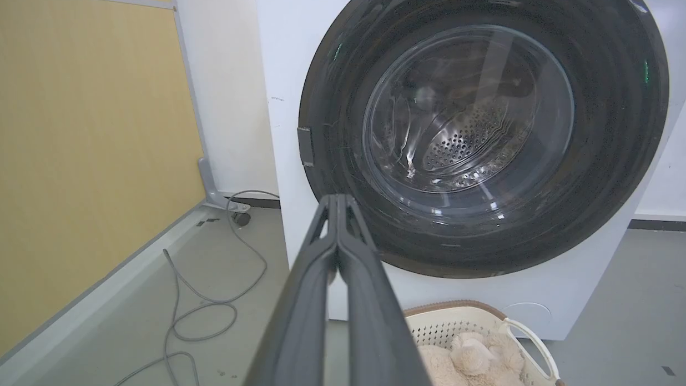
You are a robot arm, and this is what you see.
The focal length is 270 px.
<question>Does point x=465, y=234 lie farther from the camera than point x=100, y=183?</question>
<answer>Nope.</answer>
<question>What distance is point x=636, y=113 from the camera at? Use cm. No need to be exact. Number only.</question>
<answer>33</answer>
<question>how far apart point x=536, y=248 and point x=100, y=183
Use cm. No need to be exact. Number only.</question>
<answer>100</answer>
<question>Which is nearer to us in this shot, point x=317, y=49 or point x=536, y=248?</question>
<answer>point x=317, y=49</answer>
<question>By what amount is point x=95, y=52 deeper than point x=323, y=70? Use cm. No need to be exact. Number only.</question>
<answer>28</answer>
